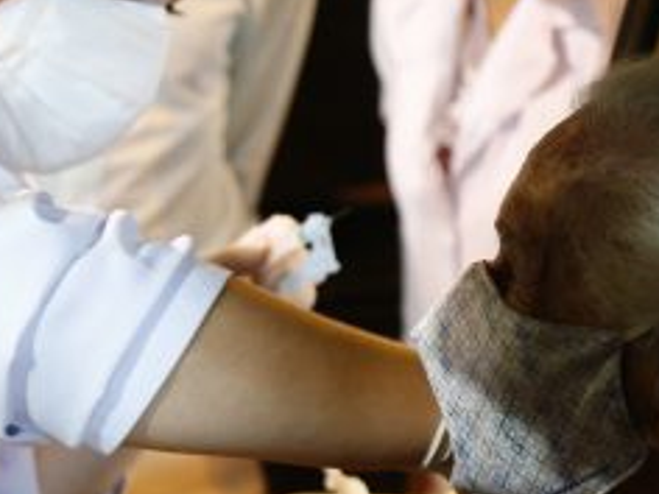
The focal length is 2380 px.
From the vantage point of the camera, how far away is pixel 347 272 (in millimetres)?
2971

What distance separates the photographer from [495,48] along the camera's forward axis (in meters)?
3.16

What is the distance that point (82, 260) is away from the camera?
144 cm

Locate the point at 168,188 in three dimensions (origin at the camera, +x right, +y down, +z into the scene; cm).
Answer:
(-22, -8, 328)

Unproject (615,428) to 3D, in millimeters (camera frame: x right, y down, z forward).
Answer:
(181, 115, 1509)

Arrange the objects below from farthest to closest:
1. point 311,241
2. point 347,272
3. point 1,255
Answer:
point 347,272 → point 311,241 → point 1,255

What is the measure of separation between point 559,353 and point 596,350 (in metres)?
0.02

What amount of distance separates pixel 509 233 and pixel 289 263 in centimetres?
46

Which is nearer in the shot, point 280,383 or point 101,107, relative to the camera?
point 280,383

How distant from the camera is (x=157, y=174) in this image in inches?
129

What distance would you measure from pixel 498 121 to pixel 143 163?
1.60 feet

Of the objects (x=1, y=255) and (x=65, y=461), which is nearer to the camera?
(x=1, y=255)

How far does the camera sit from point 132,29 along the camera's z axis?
6.46ft

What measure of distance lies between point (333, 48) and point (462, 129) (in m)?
0.84

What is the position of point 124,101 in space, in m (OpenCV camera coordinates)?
(-0.18, -0.12, 2.04)

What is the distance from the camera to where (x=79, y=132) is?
2.06 meters

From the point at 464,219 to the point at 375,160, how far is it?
0.88m

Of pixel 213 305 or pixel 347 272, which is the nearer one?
pixel 213 305

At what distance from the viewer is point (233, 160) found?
3.49 m

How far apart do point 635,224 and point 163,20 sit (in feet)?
2.05

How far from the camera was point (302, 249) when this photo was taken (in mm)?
2022

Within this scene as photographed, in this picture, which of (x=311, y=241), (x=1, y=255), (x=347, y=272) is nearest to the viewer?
(x=1, y=255)

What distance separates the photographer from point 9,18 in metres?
1.92
